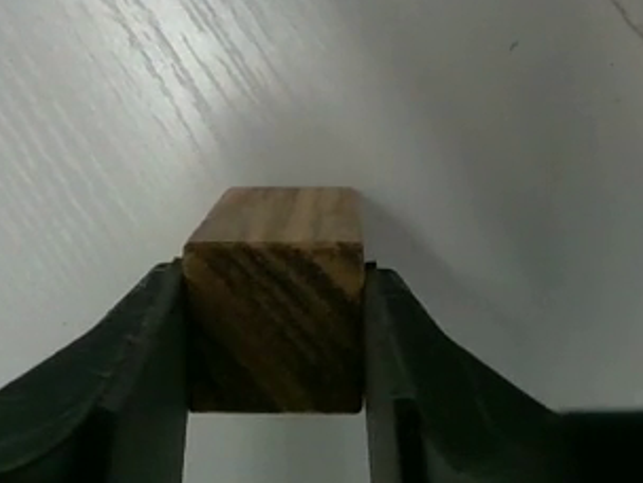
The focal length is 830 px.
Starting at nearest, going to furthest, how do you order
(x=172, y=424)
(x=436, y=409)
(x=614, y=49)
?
(x=436, y=409), (x=172, y=424), (x=614, y=49)

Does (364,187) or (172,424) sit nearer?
(172,424)

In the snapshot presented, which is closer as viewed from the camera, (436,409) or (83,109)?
(436,409)

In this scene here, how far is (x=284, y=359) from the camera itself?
0.138 metres

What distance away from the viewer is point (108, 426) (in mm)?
86

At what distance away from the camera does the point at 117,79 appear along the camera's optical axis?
18.5 centimetres

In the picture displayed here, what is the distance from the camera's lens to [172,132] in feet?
0.615

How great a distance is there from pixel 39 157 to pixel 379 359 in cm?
11.1

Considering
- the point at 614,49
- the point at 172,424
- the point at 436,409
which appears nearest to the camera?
the point at 436,409

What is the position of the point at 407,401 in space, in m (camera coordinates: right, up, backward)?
(0.009, -0.017, -0.089)

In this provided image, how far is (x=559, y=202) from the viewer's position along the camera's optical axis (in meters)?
0.189

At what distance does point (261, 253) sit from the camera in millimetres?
133

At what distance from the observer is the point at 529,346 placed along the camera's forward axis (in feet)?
0.646

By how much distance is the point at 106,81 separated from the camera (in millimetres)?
185

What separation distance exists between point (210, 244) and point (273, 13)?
0.229 ft

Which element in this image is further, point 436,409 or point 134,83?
point 134,83

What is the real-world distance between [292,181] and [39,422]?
114 mm

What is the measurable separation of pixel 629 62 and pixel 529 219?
4.1 cm

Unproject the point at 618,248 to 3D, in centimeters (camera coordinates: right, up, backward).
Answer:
(6.8, -0.2, -19.1)

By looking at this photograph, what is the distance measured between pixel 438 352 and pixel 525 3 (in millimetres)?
106

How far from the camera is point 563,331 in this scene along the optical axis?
19.6cm

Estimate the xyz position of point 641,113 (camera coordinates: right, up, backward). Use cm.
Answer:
(7.2, 2.9, -18.5)

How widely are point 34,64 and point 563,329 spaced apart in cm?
13.6
